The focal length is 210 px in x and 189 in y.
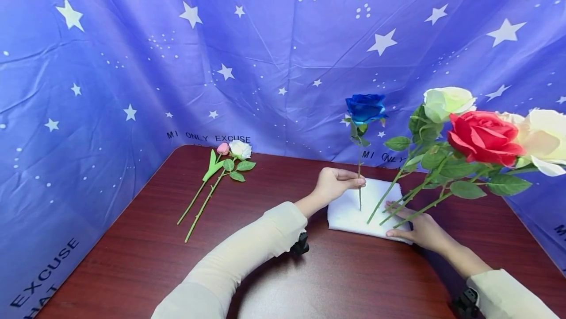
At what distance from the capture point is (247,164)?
2.096 ft

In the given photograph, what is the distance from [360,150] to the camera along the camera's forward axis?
63.9 centimetres

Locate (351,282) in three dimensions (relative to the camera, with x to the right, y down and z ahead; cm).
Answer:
(14.3, 27.4, 41.5)

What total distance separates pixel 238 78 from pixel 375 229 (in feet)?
1.708

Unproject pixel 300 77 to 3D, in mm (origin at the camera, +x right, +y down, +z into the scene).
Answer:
(45, -202, 460)

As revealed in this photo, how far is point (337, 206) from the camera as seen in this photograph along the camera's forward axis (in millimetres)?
515

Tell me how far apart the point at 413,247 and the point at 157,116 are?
2.484 ft

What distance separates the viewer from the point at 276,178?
60.6 cm

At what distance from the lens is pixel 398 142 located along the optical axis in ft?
1.281

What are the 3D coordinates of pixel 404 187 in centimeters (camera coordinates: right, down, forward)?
(34.7, 8.6, 57.5)

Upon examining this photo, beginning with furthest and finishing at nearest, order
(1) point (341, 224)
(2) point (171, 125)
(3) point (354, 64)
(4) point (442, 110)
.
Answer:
(2) point (171, 125) → (1) point (341, 224) → (3) point (354, 64) → (4) point (442, 110)

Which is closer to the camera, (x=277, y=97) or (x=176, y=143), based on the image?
(x=277, y=97)

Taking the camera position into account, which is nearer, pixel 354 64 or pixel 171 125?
pixel 354 64

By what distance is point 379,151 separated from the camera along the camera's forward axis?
628 millimetres

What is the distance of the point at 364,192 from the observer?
55.3 cm

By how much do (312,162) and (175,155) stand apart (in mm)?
455

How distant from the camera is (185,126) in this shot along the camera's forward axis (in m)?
0.642

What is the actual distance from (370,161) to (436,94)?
34.1 centimetres

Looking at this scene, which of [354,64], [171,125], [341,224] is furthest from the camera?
[171,125]

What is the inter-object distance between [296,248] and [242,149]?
36.0 cm

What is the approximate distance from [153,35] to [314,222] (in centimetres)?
57.7

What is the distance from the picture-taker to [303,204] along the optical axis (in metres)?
0.392

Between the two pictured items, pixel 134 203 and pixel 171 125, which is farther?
pixel 171 125
